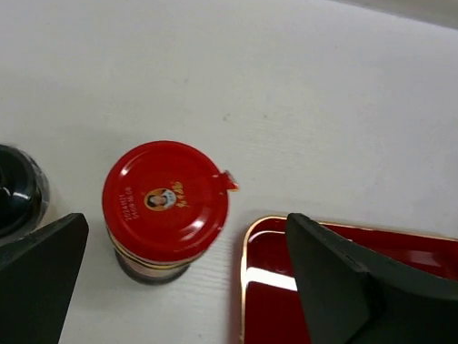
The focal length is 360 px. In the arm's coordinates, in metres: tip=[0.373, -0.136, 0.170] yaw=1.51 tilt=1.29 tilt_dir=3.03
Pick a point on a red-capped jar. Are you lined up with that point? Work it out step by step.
Red-capped jar: pixel (164, 199)
Spot straight below the gripper: (177, 237)
Error right in the image ≈ -0.006 m
Error up in the image ≈ 0.019 m
Image right, in the arm's axes = (cos(yaw), sin(yaw)) = (cos(1.51), sin(1.51)) = (0.061, 0.998)
Image up, in the arm's axes = (-sin(yaw), cos(yaw)) = (-0.998, 0.061)
Move = error right × image right + error up × image up = -0.006 × (0.061, 0.998) + 0.019 × (-0.998, 0.061) = (-0.019, -0.005) m
Target = tip + move = (0.373, -0.136) + (-0.019, -0.005) = (0.354, -0.141) m
Distance to move = √((-0.019)² + (-0.005)²) = 0.01965 m
Lined up (within 0.02 m)? 0.01965 < 0.02, so yes
